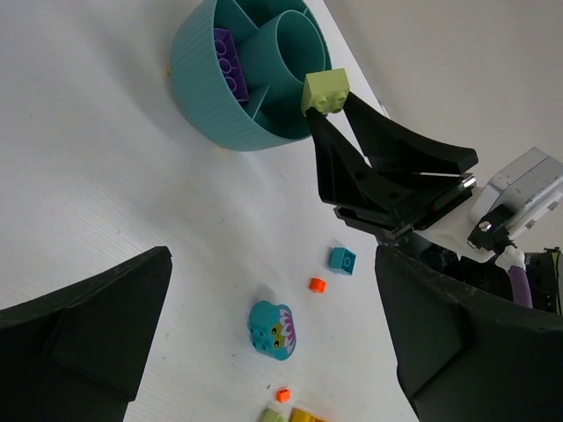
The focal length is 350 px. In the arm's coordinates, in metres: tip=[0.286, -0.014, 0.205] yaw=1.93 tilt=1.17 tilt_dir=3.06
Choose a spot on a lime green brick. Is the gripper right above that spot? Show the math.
Lime green brick: at (327, 88)
Going straight down, the gripper lands at: (112, 253)
Offset right in the image ≈ 0.104 m
Offset up in the image ≈ 0.126 m
Image right, in the arm's axes = (cos(yaw), sin(yaw)) = (cos(1.93), sin(1.93)) = (-0.352, 0.936)
Image up, in the arm's axes = (-sin(yaw), cos(yaw)) = (-0.936, -0.352)
Move = offset right × image right + offset up × image up = 0.104 × (-0.352, 0.936) + 0.126 × (-0.936, -0.352) = (-0.155, 0.053) m
Target = tip + move = (0.286, -0.014) + (-0.155, 0.053) = (0.131, 0.039) m
Length of the move = √((-0.155)² + 0.053²) = 0.164 m
Lined up (within 0.02 m)? 0.164 ≥ 0.02, so no
